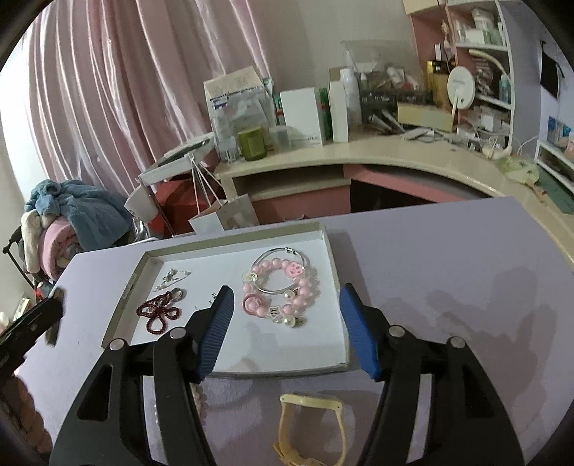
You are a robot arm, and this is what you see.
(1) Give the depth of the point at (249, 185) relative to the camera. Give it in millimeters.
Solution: 686 mm
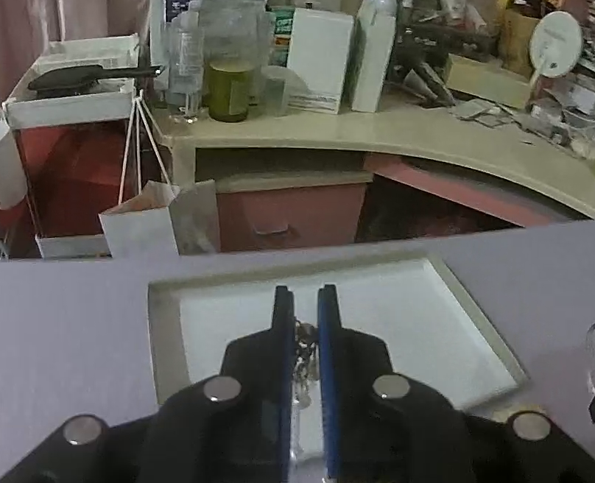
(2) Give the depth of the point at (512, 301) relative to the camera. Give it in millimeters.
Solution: 466 mm
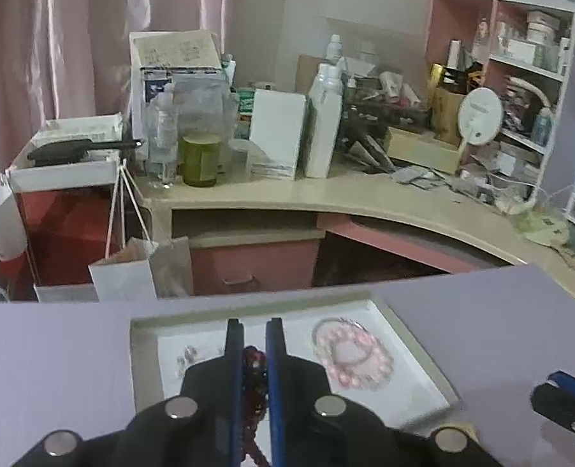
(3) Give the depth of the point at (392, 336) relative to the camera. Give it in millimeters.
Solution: 448 mm
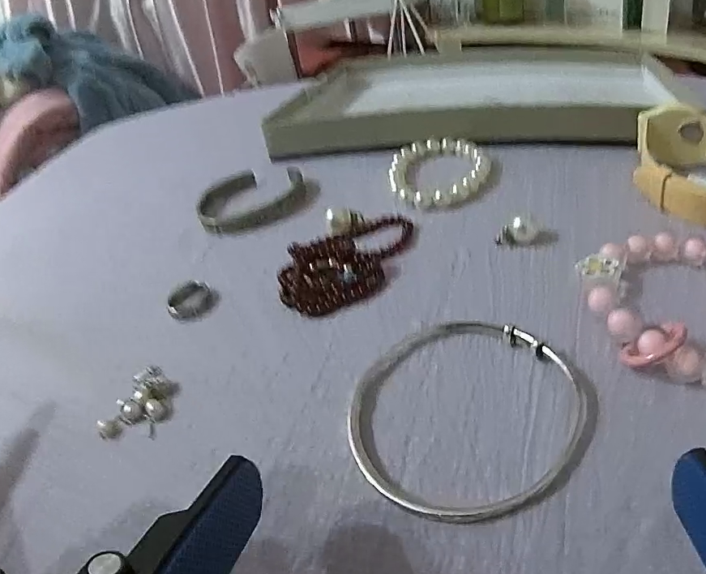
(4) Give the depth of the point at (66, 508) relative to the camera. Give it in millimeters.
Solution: 145 mm
